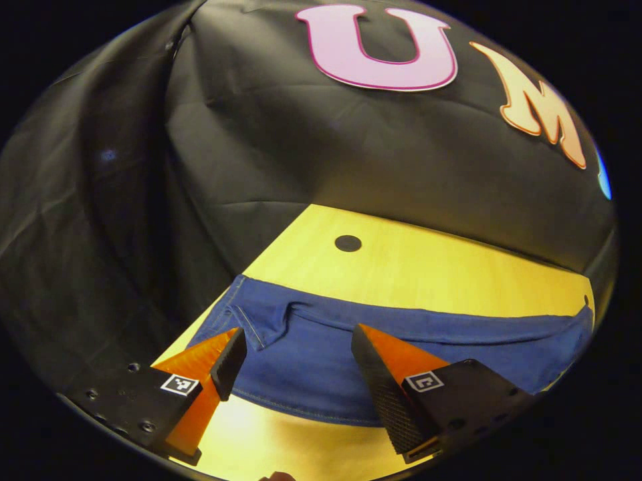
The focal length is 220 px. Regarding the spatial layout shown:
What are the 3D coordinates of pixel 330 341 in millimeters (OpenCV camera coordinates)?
(15, 146, 245)

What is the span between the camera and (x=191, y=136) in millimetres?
471

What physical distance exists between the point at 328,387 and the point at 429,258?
13.04 inches

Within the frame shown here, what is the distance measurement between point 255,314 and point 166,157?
576 millimetres

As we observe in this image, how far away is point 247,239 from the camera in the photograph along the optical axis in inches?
27.03

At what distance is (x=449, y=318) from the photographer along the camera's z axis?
10.54 inches

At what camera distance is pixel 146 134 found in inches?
14.21

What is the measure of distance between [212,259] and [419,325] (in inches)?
27.28

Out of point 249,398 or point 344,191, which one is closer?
point 249,398

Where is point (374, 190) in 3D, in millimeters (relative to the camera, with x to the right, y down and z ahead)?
(123, -127, 461)

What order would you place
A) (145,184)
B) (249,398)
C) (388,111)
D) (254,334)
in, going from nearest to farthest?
(249,398) < (254,334) < (388,111) < (145,184)

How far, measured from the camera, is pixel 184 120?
0.43 metres

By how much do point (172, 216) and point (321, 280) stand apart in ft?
1.67

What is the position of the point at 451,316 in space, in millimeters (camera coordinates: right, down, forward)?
(210, 132, 272)

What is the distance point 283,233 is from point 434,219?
347mm

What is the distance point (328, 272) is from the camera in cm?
37.2

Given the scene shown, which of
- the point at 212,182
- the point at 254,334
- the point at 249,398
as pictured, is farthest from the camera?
the point at 212,182

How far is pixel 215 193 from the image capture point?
59.0 cm

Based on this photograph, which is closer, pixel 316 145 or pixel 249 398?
pixel 249 398

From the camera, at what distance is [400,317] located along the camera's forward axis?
0.901ft

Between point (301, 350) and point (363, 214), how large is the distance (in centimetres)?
40.8

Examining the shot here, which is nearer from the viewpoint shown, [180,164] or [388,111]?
[388,111]

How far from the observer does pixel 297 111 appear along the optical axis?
384 millimetres
